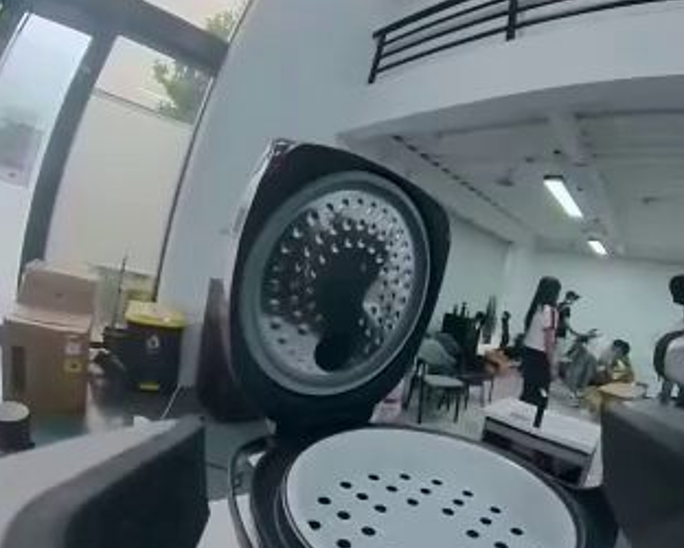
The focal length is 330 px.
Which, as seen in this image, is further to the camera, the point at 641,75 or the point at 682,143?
the point at 682,143

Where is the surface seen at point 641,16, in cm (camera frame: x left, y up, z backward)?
(-154.2, 140.1, -101.9)

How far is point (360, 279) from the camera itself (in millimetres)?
351

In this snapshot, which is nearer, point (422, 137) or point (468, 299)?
point (422, 137)

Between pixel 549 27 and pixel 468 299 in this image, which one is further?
pixel 468 299

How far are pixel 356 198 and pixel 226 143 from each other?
2.61 meters

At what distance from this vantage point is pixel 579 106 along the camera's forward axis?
1.76 meters

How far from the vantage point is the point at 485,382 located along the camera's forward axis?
167.00 inches

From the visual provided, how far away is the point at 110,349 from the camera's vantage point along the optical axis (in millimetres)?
2039

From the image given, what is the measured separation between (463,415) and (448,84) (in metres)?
3.28

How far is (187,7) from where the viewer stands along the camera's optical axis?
227.0 centimetres

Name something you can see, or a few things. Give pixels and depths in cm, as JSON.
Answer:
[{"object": "tray", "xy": [432, 520], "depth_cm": 24.7}]

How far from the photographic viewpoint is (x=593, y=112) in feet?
5.88

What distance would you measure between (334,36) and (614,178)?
3.22 metres

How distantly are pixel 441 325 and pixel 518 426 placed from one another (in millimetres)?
3076

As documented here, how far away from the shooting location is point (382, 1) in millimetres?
3027

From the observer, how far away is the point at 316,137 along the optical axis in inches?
116.41

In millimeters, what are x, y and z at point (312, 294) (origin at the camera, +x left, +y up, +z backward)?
(28, -20, -319)
